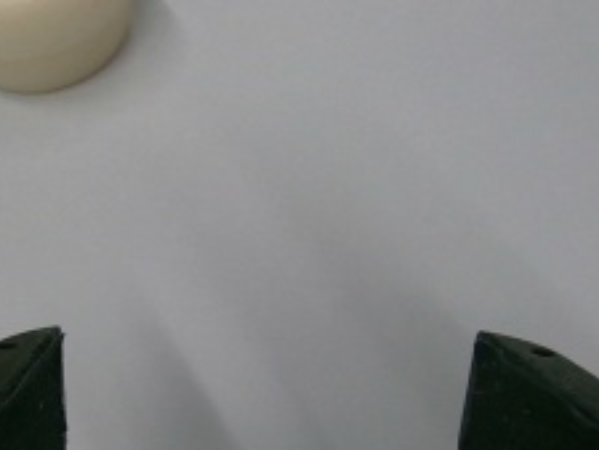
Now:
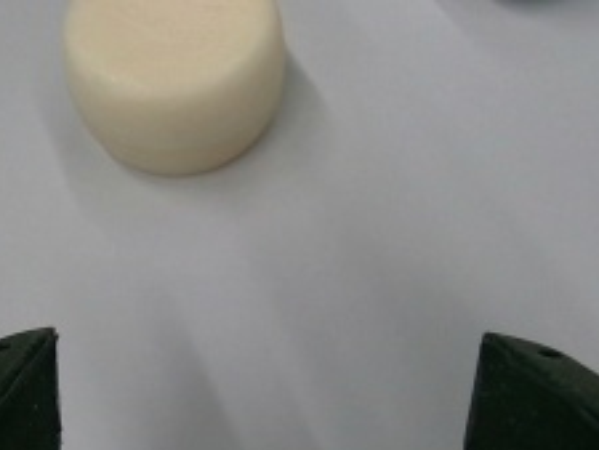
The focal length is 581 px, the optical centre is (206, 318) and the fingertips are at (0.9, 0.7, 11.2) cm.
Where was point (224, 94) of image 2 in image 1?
out of view
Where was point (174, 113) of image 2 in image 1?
[23, 18]
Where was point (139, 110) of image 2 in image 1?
out of view
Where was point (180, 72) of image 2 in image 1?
out of view
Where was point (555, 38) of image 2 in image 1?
out of view
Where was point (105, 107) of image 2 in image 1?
out of view
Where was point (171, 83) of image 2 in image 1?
out of view
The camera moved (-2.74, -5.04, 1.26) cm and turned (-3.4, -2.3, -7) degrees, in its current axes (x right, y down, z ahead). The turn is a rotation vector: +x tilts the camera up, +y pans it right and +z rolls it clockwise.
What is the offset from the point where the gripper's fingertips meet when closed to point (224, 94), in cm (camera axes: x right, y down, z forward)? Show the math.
In image 1: out of view, so can't triangulate
Estimated depth ~ 15.6 cm
Right of the camera = (x - centre x) * depth / focal length = (224 - 206) * 15.6 / 581 = 0.5 cm
Down from the camera = (y - centre y) * depth / focal length = (94 - 318) * 15.6 / 581 = -6.0 cm
From the fingertips = (right, down, depth) - fingertips = (0.5, -6.0, 15.6) - (0.9, 0.7, 11.2) = (-0.4, -6.7, 4.4) cm
Between the fingers? no
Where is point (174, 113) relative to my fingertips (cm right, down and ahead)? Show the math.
In image 1: (23, 18)
Lens distortion: small
With the camera's turn undone = (23, 18) rotated by (3.4, 2.3, 7) degrees = (83, -43)
Shift in y = -43 - 113 = -156 px
Pixels from centre = -43 - 318 = -361 px
Depth = (focal length * move down - pixels from centre * move ahead) / shift = (581 * (-5.04) - (-361) * 1.26) / (-156) = (-2928.24 - (-454.86)) / (-156) = -2473.38 / (-156) = 15.9 cm
Right of the camera = (x - centre x) * depth / focal length = (174 - 206) * 15.9 / 581 = -0.9 cm
Down from the camera = (y - centre y) * depth / focal length = (113 - 318) * 15.9 / 581 = -5.6 cm
From the fingertips = (right, down, depth) - fingertips = (-0.9, -5.6, 15.9) - (0.9, 0.7, 11.2) = (-1.8, -6.3, 4.7) cm
Between the fingers? no
